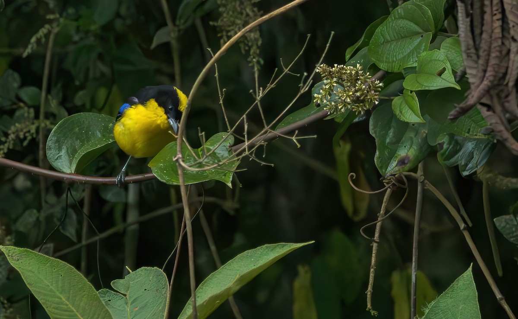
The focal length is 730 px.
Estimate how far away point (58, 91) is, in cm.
96.8
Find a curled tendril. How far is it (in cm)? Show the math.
Pixel: (388, 184)
Opposite edges: (365, 237), (403, 174)
Span in the image = √((403 − 365)² + (237 − 174)²) = 74 px
Physical span ≈ 7.2 cm
Distance from the camera = focal length × physical span / span in the image = 730 × 7.2 / 74 = 71.0 cm
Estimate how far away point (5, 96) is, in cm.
96.6
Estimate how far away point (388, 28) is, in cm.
67.0
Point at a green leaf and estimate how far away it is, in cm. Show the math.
Pixel: (197, 176)
Opposite edges: (152, 169), (235, 156)
Span in the image = √((235 − 152)² + (169 − 156)²) = 84 px
Physical span ≈ 8.0 cm
Distance from the camera = focal length × physical span / span in the image = 730 × 8.0 / 84 = 69.5 cm
